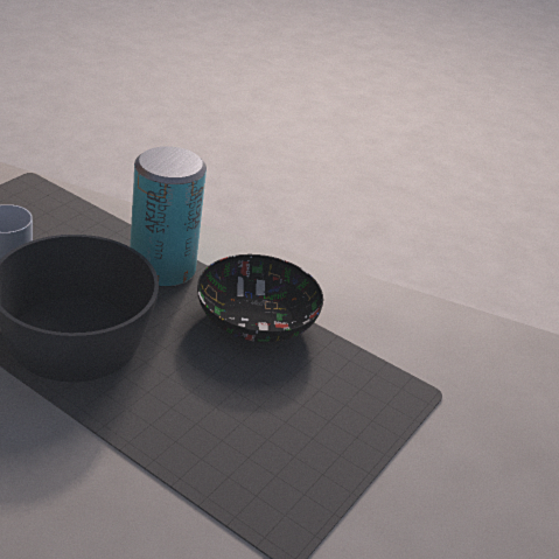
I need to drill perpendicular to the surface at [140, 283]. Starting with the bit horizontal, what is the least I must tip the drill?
12°.
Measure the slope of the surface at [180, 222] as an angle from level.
90°.
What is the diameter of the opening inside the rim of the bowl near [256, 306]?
11 centimeters.
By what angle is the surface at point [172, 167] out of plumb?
90°.
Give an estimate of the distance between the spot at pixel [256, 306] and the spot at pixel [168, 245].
10 centimeters.
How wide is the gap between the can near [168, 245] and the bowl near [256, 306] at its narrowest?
2 centimeters.
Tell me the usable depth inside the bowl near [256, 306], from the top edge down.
3 centimeters.
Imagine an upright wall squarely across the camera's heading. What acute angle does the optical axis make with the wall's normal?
36°.
